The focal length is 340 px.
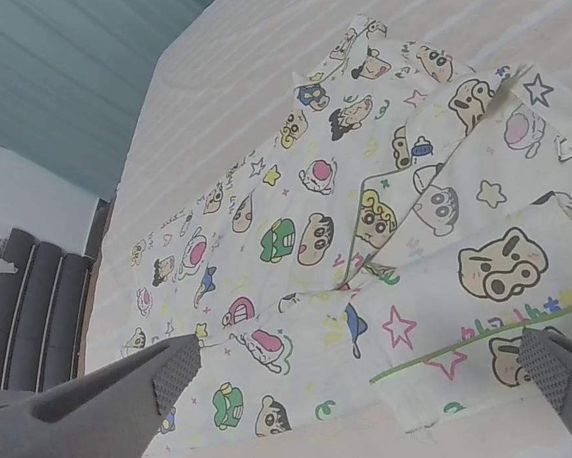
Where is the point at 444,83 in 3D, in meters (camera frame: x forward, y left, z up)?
(0.261, -0.139, 0.127)

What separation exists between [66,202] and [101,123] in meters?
0.638

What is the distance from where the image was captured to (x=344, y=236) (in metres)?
0.297

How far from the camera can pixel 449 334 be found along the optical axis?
18.3 centimetres

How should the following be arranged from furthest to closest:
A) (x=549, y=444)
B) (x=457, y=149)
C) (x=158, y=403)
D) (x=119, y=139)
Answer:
1. (x=119, y=139)
2. (x=457, y=149)
3. (x=549, y=444)
4. (x=158, y=403)

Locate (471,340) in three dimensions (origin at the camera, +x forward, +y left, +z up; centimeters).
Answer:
(17.4, -10.2, -6.6)

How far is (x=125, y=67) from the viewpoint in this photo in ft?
5.392

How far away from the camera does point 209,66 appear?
0.780 m

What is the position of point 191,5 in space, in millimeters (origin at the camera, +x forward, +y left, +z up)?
(1402, 488, 1023)

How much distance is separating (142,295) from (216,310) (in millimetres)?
212

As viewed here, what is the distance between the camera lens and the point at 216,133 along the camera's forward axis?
1.889 ft

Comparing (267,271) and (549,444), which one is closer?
(549,444)

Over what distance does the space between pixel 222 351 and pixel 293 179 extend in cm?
19.4

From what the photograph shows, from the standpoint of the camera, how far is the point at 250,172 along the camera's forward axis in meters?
0.439

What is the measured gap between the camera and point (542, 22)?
0.728ft

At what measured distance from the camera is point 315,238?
322mm

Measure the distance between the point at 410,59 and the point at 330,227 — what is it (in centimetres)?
19.0

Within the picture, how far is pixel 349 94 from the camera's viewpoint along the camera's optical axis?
360 mm

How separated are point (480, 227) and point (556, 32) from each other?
8.01 inches

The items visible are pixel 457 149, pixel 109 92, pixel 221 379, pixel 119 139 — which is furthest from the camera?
pixel 119 139

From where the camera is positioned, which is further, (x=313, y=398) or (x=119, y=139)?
(x=119, y=139)

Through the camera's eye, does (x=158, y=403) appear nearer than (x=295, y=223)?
Yes

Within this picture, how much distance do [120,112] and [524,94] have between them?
211.6cm
